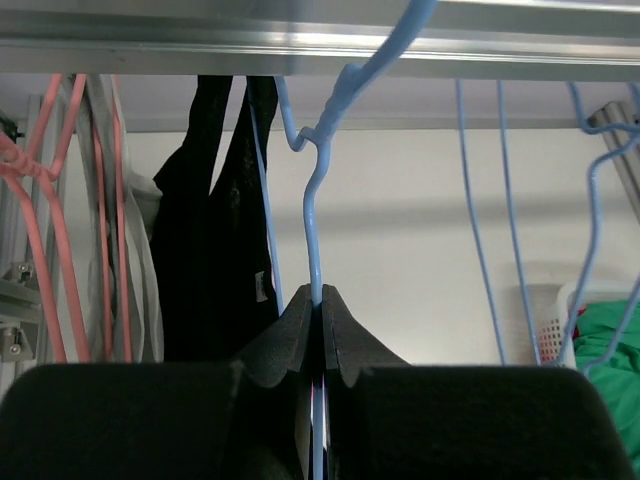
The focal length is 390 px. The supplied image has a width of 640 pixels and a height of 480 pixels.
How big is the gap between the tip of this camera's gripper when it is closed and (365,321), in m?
0.451

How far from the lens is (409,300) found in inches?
23.95

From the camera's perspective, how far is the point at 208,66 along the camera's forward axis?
0.350 feet

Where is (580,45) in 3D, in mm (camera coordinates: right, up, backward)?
(84, 66, -127)

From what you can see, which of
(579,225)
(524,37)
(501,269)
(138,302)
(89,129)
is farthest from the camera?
(579,225)

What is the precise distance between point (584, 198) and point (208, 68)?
32.56 inches

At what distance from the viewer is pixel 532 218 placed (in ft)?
2.301

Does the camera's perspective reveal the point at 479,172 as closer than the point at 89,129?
No

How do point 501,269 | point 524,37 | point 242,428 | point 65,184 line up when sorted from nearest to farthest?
point 242,428
point 524,37
point 65,184
point 501,269

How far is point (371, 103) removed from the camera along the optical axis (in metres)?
0.668

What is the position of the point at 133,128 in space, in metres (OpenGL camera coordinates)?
(-0.295, 0.184, -0.607)

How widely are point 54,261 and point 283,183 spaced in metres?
0.337

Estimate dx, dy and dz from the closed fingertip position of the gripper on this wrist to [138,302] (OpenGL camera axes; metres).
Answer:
(-0.139, -0.026, -0.149)

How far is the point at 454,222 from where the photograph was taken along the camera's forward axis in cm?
66.6

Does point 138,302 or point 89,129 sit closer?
point 89,129

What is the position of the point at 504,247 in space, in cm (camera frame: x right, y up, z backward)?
(31.3, -0.2, -67.2)

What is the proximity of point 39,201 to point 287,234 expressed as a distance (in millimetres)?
337

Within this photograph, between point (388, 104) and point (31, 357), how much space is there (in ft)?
2.061

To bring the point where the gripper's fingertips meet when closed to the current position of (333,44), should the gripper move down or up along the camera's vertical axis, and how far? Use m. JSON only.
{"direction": "up", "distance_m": 0.074}

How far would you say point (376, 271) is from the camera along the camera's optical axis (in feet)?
2.009

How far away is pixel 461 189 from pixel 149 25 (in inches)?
25.95

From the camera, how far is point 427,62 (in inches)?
4.63

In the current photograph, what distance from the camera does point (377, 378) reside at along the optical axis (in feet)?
0.110

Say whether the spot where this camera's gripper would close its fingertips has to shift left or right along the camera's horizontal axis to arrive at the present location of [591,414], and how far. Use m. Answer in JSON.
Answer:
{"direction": "right", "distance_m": 0.024}

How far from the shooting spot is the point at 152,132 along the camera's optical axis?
612 millimetres

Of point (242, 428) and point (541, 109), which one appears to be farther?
point (541, 109)

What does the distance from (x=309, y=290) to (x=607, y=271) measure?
768mm
